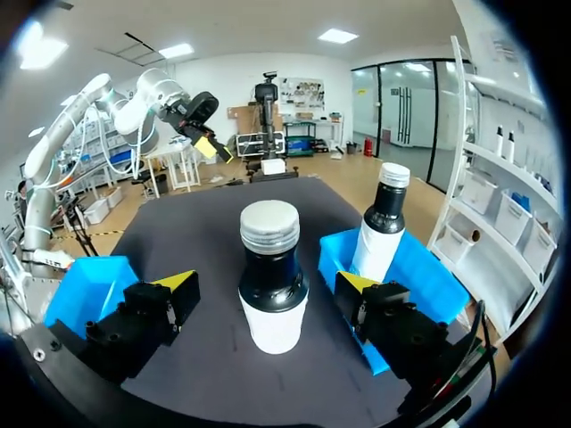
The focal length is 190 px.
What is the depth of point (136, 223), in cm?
46.5
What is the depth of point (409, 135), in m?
2.723
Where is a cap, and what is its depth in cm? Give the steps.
Pixel: (268, 222)
Opposite edges: (240, 227), (299, 227)
Size in the image = 299 - 240 = 59 px
Physical size ≈ 3.7 cm
Depth = focal length × physical size / size in the image = 190 × 3.7 / 59 = 11.9 cm
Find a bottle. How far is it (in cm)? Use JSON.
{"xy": [381, 232], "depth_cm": 20.6}
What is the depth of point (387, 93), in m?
2.891
